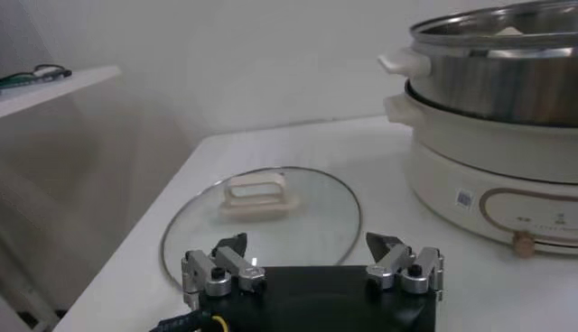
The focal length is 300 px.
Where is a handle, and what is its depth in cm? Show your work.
Pixel: (406, 62)
Edge pixels: (380, 63), (430, 63)
Size in the image = 430 - 380 = 50 px
Real size ≈ 5.3 cm
Depth = focal length · real size / size in the image = 300 · 5.3 / 50 = 31.8 cm
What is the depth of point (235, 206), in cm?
42.2
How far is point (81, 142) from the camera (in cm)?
80.8
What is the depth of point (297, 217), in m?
0.42
